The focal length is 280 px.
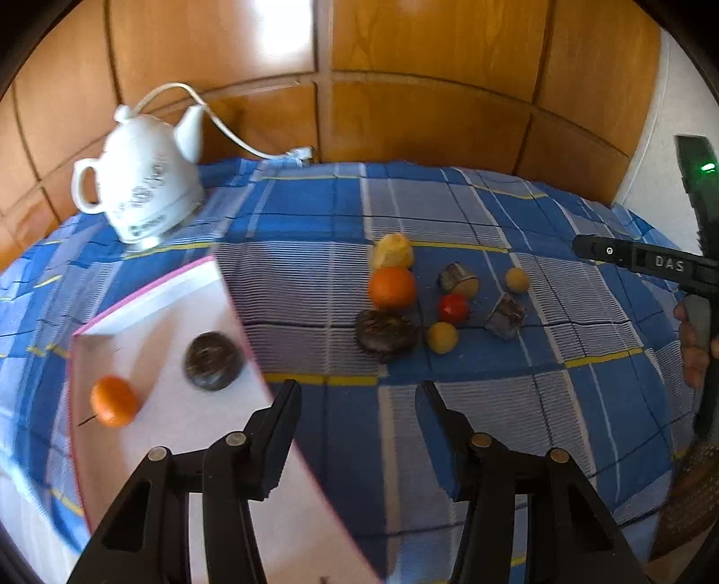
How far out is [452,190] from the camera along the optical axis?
14.72 inches

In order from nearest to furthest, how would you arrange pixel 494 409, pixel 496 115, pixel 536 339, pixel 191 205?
1. pixel 494 409
2. pixel 536 339
3. pixel 191 205
4. pixel 496 115

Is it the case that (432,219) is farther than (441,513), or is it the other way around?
(432,219)

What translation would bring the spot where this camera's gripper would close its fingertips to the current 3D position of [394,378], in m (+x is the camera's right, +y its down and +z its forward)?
(0.027, 0.013, 0.067)

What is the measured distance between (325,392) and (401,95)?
448 millimetres

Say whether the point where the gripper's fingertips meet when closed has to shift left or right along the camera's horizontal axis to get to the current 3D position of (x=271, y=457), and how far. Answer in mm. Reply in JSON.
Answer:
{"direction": "left", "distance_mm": 25}

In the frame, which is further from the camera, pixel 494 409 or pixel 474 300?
pixel 474 300

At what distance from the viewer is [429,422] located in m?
0.091

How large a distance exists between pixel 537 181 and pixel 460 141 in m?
0.206

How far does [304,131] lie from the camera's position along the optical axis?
1.273ft

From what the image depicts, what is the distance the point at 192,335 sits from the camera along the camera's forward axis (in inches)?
8.14

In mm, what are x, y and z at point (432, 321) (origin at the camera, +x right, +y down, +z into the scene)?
(65, 7, 231)

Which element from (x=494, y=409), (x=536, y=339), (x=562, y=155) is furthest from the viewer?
(x=562, y=155)

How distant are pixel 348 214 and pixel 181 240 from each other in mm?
213

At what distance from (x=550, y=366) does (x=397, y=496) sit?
17.6 centimetres

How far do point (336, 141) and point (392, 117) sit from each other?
0.105 meters

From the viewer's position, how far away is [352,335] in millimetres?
220

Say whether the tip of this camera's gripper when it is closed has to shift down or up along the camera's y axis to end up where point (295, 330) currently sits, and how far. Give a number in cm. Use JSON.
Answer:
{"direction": "up", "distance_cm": 2.1}

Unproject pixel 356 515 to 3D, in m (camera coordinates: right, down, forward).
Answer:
(-0.001, 0.124, 0.137)

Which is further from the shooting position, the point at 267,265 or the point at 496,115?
the point at 496,115

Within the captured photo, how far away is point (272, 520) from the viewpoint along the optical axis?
0.426ft

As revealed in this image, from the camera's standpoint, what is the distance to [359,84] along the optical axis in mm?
326

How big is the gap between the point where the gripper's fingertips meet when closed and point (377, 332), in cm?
6.4

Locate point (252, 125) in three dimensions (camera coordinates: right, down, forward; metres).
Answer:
(-0.178, -0.319, 0.365)

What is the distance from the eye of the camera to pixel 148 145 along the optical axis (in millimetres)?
213

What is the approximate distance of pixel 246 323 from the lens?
8.71 inches

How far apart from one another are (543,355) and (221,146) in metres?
0.563
